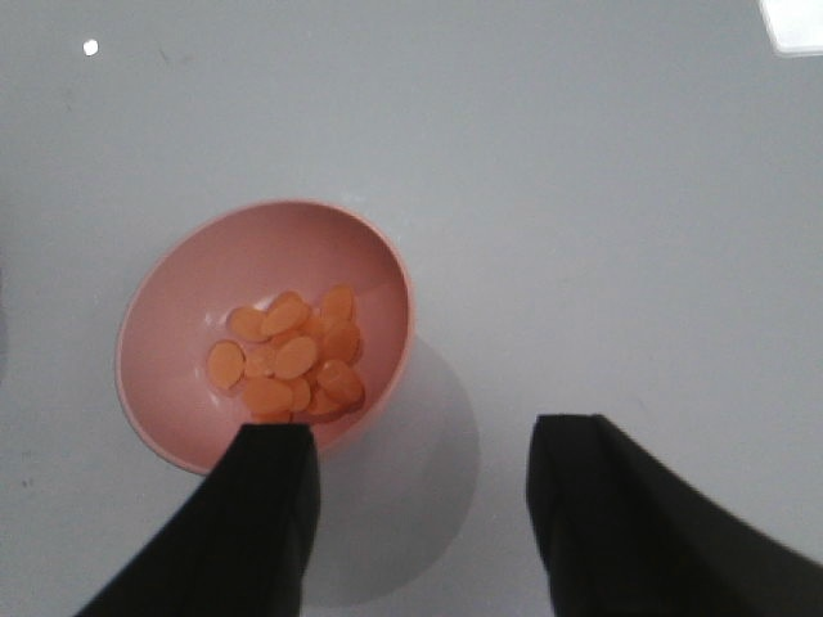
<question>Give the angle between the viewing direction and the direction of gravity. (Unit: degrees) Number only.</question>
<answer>28</answer>
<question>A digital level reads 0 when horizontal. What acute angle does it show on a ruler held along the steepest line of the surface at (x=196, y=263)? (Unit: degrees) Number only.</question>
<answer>66</answer>
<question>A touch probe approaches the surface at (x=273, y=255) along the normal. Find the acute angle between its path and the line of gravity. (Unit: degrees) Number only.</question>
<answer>62</answer>
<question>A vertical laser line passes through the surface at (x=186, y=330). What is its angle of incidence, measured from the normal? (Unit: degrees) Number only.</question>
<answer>61</answer>
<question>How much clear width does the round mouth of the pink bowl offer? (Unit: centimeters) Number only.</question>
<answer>13</answer>
